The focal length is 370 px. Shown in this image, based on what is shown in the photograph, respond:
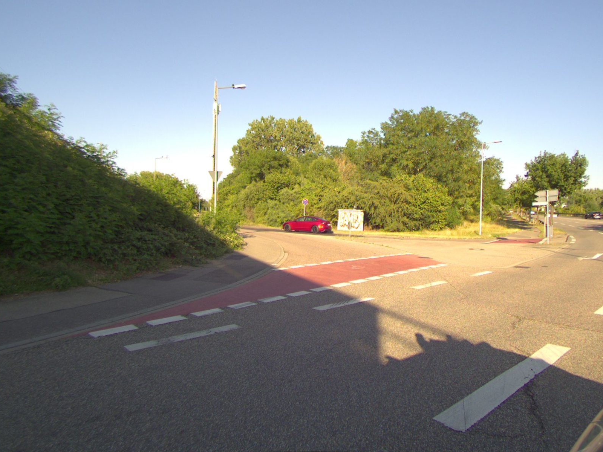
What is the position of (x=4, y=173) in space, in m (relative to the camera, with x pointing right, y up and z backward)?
(-6.11, 1.04, -7.93)

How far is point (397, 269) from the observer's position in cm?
1082

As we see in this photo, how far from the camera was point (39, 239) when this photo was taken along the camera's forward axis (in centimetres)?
753

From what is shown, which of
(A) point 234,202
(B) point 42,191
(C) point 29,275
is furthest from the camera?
(A) point 234,202

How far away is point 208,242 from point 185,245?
7.12 ft

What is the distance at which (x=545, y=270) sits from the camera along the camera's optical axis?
11.2 meters

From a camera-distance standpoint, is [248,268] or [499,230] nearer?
[248,268]

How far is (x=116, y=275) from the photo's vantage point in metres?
8.38

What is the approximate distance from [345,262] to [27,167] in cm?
881

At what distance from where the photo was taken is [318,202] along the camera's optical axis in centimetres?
4183

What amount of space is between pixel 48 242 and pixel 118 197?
7.31ft

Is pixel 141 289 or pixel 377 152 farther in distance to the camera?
pixel 377 152

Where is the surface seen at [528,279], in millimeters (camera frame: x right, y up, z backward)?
(5860, -1336, -9437)

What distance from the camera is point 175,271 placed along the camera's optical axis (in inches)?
385

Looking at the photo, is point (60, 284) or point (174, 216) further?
point (174, 216)

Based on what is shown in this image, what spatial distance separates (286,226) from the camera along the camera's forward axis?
33.3 m

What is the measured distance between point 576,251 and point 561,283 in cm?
1089

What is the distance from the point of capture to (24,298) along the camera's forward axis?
6463 millimetres

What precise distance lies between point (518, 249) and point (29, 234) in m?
19.0

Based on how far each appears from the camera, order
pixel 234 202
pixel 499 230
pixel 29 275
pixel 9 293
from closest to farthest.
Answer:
pixel 9 293 → pixel 29 275 → pixel 499 230 → pixel 234 202

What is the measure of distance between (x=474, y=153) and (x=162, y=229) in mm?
43391

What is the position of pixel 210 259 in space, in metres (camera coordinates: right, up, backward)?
(-2.86, -1.03, -11.98)

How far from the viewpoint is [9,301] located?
20.6 ft
